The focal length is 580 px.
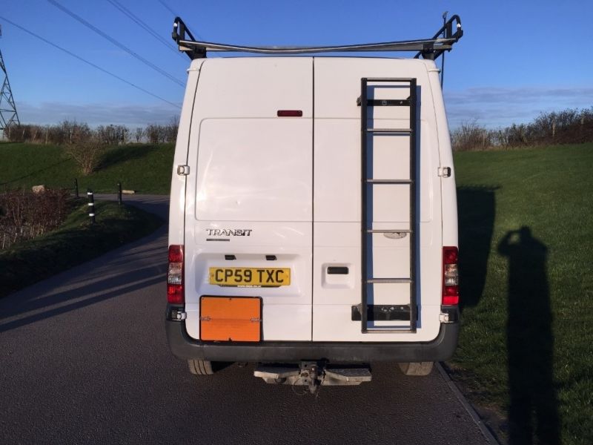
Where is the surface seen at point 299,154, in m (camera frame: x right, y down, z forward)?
(0.02, -0.50, 4.33)

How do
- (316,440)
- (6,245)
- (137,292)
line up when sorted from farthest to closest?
(6,245) → (137,292) → (316,440)

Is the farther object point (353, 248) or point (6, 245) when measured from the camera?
point (6, 245)

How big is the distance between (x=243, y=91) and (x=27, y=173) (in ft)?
151

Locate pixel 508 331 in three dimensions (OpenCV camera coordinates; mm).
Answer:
(2387, 1225, 6574)

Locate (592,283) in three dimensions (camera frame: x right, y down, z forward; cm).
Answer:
(415, 86, 816)

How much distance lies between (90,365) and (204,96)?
2.92 metres

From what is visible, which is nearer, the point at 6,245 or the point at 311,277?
the point at 311,277

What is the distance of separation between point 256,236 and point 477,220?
13842 millimetres

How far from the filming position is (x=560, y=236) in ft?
38.7

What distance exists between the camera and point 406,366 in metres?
5.25

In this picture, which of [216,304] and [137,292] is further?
[137,292]

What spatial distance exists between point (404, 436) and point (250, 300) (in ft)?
4.85

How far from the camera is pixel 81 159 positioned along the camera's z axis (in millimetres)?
43094

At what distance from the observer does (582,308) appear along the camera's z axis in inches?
279

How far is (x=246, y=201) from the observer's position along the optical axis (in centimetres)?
433

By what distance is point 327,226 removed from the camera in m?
4.34

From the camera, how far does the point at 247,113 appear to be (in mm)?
4391

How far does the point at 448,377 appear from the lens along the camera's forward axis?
5.38 m

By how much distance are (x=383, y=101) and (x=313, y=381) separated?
2.17 metres

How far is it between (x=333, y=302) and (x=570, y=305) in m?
4.33

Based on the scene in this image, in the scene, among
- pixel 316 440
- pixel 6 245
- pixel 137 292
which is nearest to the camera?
pixel 316 440

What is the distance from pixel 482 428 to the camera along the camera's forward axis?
424 cm
